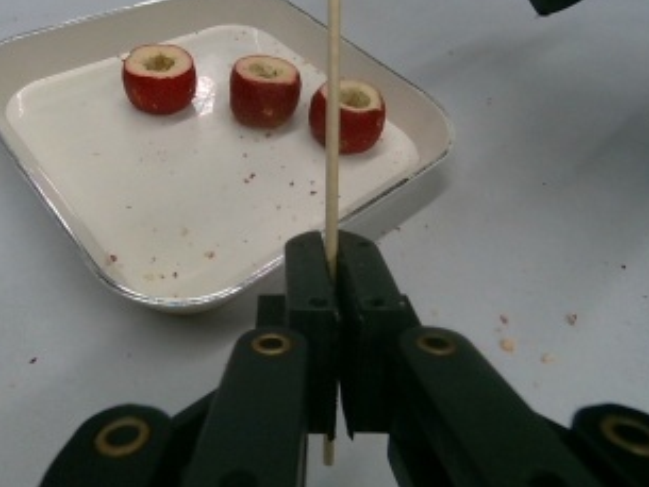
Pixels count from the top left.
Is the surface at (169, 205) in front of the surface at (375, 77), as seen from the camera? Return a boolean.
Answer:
True
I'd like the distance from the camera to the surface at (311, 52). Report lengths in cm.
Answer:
22.6 cm
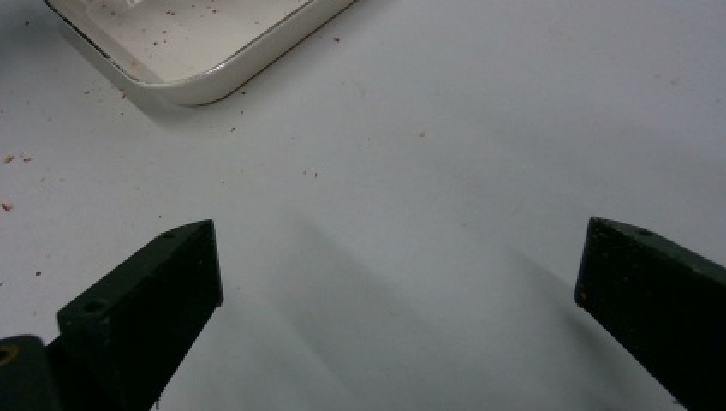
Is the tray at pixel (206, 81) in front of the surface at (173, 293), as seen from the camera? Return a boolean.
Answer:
False
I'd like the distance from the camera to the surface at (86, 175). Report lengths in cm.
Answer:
15.1 cm
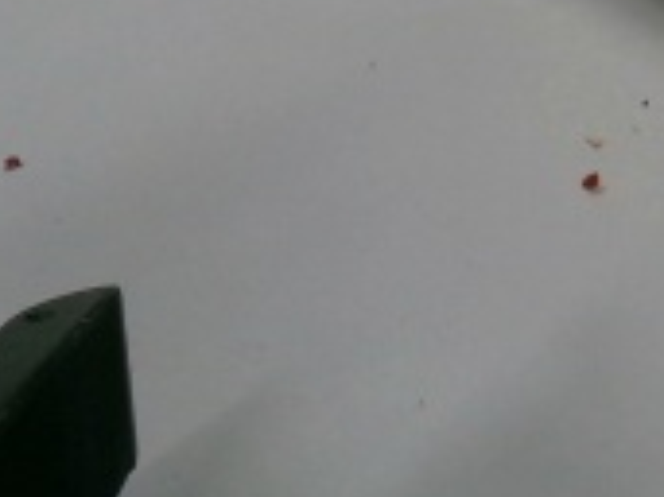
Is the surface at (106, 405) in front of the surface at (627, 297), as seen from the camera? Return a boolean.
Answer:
True
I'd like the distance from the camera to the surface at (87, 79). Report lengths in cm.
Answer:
16.0 cm
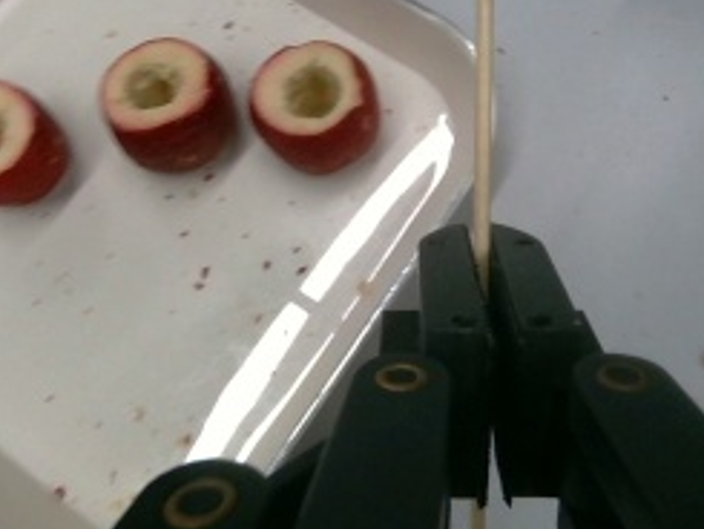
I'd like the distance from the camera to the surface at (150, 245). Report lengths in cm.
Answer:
16.0 cm
